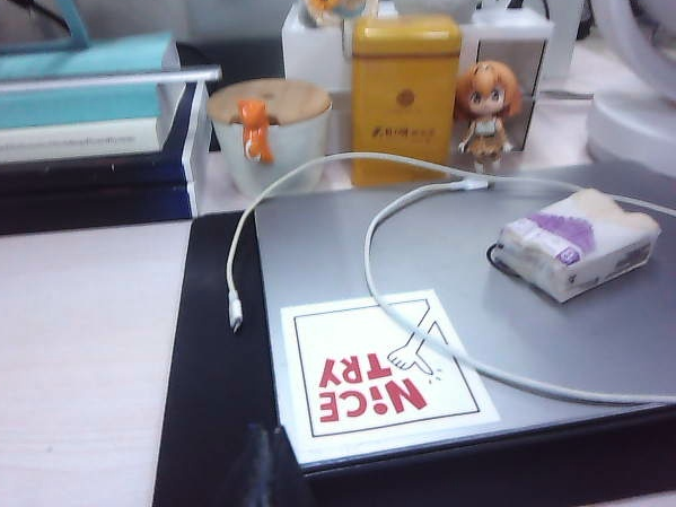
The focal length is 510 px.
Q1. Is the gripper going to be short of the laptop at <541, 338> even after moving 30 centimetres in the direction it points? Write 1 for yes and 0 for no.
A1. 0

Q2. Right or left: which way to slide the gripper toward the laptop at <541, 338>? Reply in plain English.
A2. Right!

